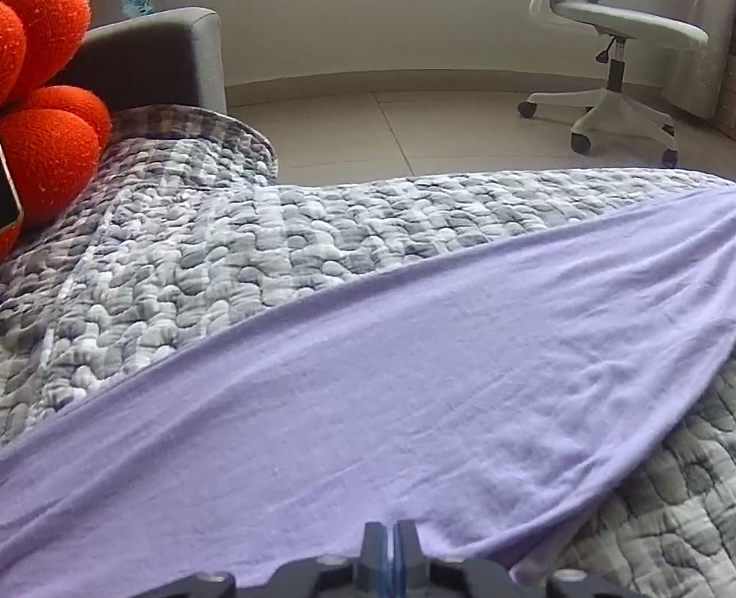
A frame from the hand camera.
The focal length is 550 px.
- pixel x=130, y=13 rearward offset from pixel x=548, y=418 (mm): 1163
- pixel x=697, y=29 rearward offset from pixel x=239, y=554 (mm): 1193
- pixel x=465, y=57 rearward offset from pixel x=144, y=337 (mm): 1768
- pixel x=108, y=358 camera depth (mm): 255
- Euclidean pixel x=239, y=554–pixel x=548, y=418 (mm): 130
- dist pixel x=465, y=57 to pixel x=144, y=337 (mm): 2086
